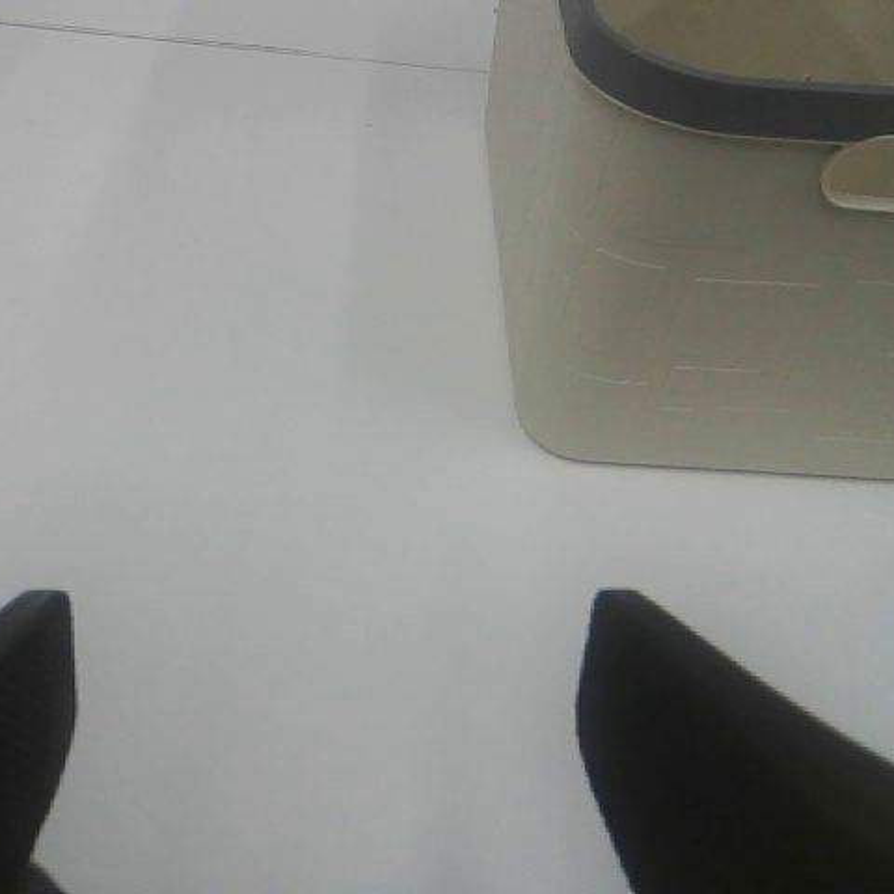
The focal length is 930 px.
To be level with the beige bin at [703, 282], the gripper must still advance 240 millimetres.
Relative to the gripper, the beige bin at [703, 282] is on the right.
